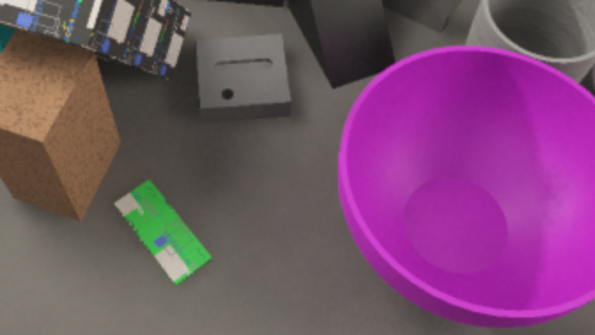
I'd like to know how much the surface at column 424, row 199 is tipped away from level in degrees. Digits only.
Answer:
0
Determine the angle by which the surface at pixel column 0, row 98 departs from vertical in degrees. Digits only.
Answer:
90
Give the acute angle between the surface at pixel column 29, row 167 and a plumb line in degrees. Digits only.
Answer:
0
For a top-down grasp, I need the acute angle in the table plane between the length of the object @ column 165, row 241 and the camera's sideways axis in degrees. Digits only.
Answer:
50
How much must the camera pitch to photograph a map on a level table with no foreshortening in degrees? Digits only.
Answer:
27
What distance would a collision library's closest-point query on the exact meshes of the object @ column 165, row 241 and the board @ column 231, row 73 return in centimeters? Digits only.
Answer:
5
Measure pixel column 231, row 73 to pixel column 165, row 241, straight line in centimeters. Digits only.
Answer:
12
